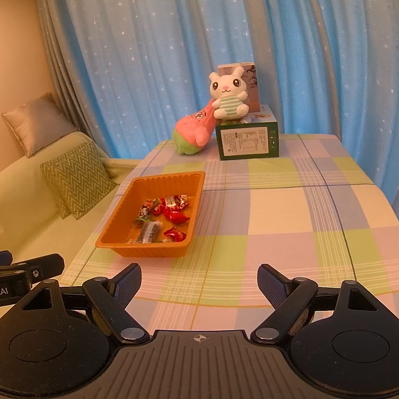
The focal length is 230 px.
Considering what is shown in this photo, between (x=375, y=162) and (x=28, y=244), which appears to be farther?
(x=28, y=244)

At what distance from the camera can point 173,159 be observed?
87.3cm

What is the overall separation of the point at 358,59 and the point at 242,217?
0.83m

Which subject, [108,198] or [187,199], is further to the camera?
[108,198]

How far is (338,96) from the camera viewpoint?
0.74 m

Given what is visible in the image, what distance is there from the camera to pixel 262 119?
0.71 metres

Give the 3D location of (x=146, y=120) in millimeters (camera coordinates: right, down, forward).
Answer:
(-328, -494, 1357)

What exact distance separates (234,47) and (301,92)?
1.183 feet

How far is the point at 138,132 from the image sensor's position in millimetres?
1456

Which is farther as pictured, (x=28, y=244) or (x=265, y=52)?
(x=28, y=244)

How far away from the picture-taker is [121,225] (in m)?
0.54

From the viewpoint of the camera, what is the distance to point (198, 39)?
0.91 metres

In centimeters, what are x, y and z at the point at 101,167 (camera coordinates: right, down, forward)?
(-64.9, -21.7, 142.7)

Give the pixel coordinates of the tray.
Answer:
(114,238)

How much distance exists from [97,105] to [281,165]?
4.532 feet

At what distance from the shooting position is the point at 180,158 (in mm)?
869

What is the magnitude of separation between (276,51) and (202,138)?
0.50 m

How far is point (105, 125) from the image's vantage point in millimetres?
1546
